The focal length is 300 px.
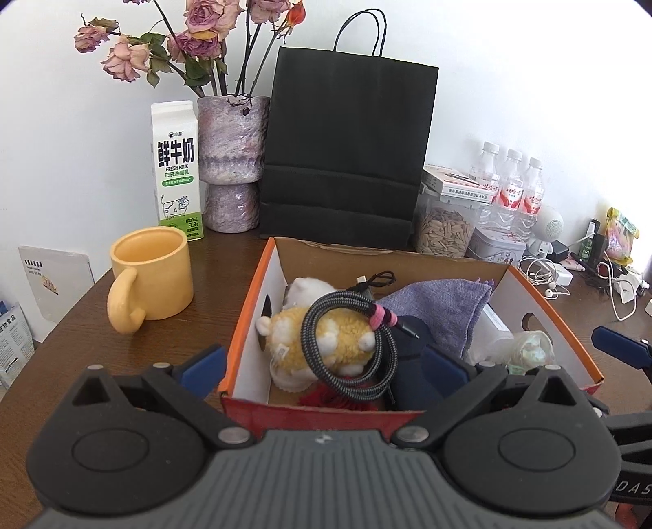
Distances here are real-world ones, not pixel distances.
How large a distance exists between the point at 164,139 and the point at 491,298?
1.745ft

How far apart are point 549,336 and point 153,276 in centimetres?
43.5

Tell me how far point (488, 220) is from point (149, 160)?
0.728 meters

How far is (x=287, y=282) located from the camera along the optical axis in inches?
15.06

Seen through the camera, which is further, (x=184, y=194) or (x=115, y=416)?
(x=184, y=194)

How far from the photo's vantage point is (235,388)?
174 mm

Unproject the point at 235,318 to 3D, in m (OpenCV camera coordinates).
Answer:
(-0.099, 0.052, 0.327)

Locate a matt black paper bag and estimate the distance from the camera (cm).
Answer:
[346,147], 44.4 cm

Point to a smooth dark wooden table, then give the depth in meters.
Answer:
[196, 326], 0.307 meters

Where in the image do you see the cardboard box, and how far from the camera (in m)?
(412, 261), 0.365 m

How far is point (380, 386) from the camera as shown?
21.7 cm

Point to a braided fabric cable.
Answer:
(355,346)

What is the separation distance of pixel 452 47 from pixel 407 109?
8.68 inches

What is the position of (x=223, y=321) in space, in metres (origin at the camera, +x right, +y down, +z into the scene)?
(-0.111, 0.055, 0.320)

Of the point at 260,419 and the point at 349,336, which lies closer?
the point at 260,419

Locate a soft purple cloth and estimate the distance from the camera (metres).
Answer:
(440,309), 0.297 metres

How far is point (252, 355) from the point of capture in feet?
0.724

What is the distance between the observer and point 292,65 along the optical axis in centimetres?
38.6

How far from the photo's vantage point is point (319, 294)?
0.290m

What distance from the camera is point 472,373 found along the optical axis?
9.5 cm

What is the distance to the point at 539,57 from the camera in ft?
1.324

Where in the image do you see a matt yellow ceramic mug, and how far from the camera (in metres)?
(155, 273), 0.277 metres

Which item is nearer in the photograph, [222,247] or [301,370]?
[301,370]
